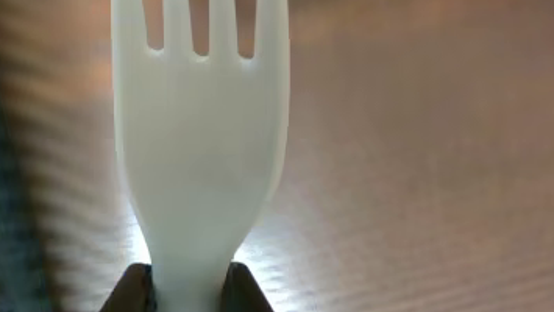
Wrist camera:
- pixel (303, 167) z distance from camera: 21.5 centimeters.
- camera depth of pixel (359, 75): 20.9 centimeters.
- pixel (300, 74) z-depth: 20.6 centimeters.
